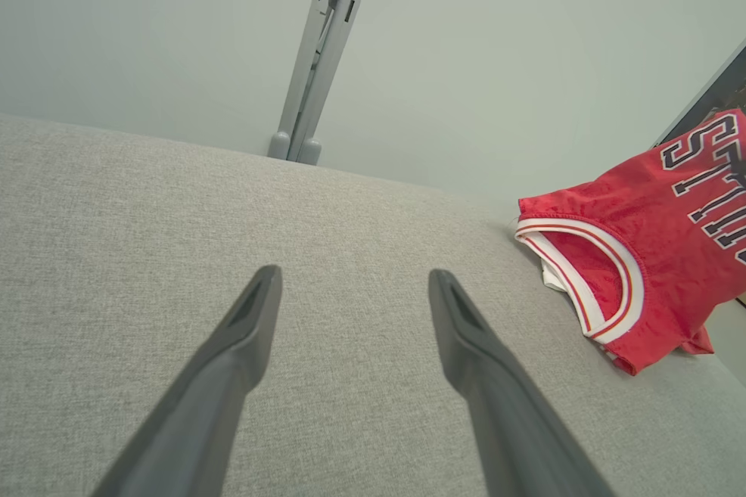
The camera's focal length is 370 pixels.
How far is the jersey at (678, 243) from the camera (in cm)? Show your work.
True span ≈ 16.7 cm
Edge pixels: (627, 161), (716, 304)
Span in pixels = √((716 - 627)² + (304 - 161)²) = 168 px
Distance = focal length · true span / span in pixels = 370 · 16.7 / 168 = 36.8 cm
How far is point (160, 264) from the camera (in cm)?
22.6
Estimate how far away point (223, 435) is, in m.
0.068
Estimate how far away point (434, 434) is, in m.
0.211
